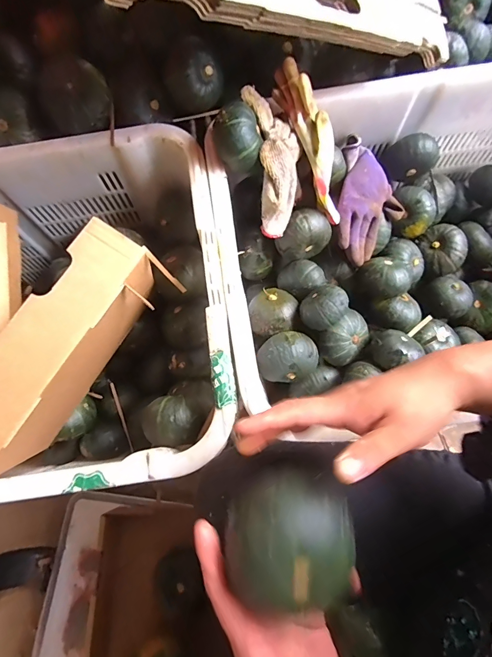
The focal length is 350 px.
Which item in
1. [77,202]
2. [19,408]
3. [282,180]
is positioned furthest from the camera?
[77,202]

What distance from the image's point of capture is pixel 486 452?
0.274 meters

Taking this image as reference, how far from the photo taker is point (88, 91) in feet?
1.563

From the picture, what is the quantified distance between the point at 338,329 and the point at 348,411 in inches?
11.95

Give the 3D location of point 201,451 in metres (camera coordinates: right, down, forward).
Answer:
(-0.047, 0.132, 0.380)

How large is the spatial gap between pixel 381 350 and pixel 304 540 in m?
0.369

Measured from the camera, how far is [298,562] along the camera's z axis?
0.212 m

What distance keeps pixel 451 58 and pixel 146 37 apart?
1.402 ft

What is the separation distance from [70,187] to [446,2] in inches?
26.81

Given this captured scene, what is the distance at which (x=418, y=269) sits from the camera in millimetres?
600

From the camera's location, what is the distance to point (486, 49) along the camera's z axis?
590 mm

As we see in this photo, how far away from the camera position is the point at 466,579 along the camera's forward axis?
1.006ft

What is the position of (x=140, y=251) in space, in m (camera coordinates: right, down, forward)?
(-0.121, -0.088, 0.406)

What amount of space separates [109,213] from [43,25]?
258 millimetres

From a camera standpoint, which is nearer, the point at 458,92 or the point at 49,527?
the point at 458,92

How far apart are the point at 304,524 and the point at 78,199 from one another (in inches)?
23.38

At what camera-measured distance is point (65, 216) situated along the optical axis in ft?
2.051

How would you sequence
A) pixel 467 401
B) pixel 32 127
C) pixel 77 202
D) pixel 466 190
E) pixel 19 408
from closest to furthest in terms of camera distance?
pixel 467 401 < pixel 19 408 < pixel 32 127 < pixel 77 202 < pixel 466 190

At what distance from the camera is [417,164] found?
57.7cm

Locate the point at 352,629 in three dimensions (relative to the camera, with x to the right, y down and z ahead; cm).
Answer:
(14.1, 39.8, 46.8)

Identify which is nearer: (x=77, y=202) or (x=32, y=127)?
(x=32, y=127)

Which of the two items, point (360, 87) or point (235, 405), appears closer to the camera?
point (235, 405)

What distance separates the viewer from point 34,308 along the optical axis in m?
0.370
